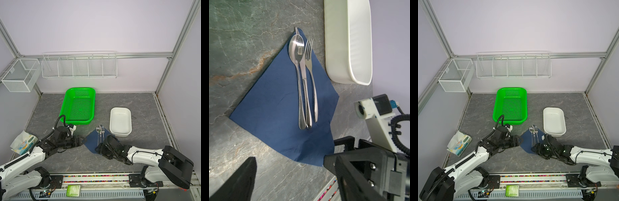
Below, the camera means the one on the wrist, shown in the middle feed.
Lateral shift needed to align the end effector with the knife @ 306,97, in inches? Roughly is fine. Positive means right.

+1

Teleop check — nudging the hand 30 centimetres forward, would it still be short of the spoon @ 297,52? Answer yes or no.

no

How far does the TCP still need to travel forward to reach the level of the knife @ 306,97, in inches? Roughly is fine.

6

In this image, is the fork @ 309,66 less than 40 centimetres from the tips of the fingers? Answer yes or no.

yes

